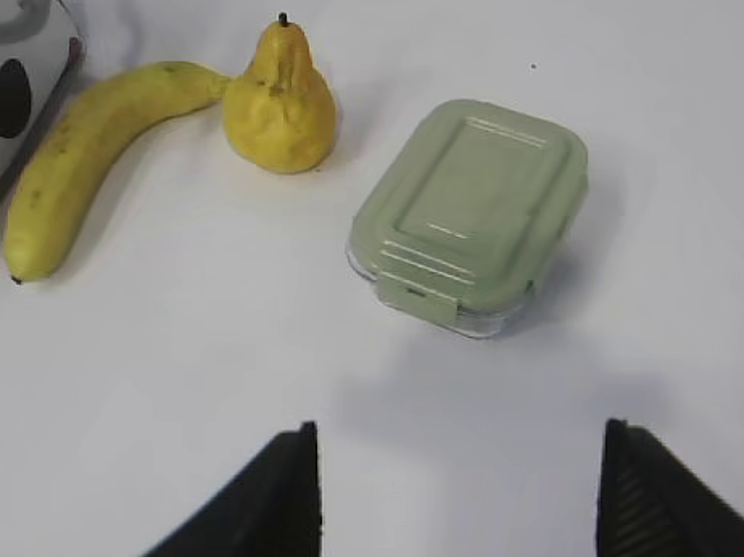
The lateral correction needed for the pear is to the left.
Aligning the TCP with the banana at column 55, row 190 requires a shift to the left.
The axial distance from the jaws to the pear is 38.7 cm.
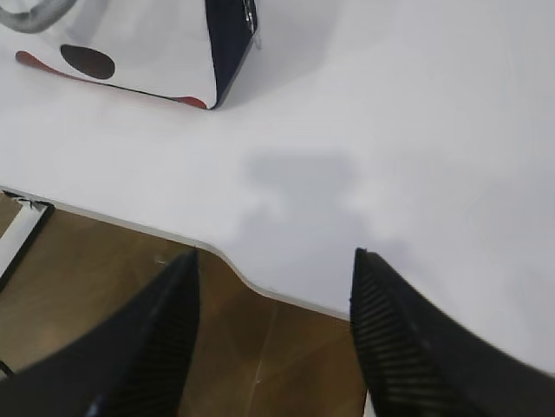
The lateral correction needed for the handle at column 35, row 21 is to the left.
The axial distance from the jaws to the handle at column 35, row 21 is 23.9 cm.
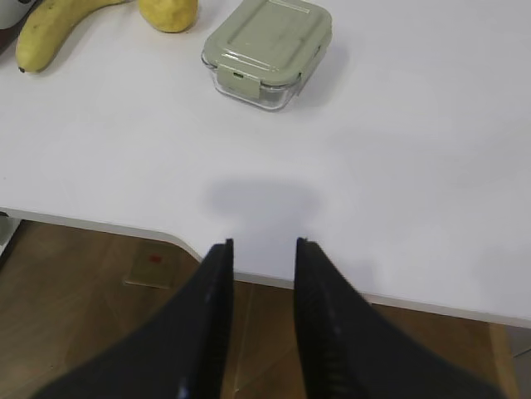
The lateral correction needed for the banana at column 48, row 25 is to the left.
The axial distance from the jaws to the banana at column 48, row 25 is 38.2 cm.
